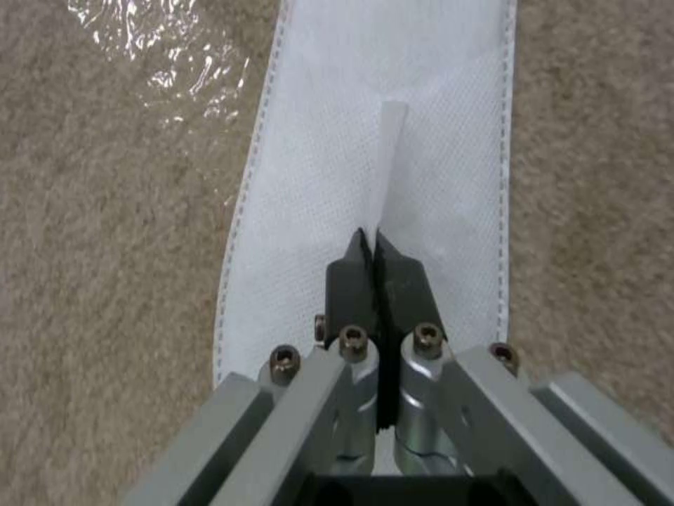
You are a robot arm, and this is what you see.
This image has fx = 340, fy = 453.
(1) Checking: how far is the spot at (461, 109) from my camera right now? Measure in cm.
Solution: Around 13.2cm.
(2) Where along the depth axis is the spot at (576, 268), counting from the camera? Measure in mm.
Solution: Around 123mm.
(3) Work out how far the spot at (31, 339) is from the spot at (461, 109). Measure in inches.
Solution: Around 7.5in.
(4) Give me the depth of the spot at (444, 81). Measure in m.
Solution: Around 0.134m.
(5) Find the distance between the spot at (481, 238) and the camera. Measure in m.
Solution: Around 0.130m.
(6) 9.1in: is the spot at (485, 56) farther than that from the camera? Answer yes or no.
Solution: No.
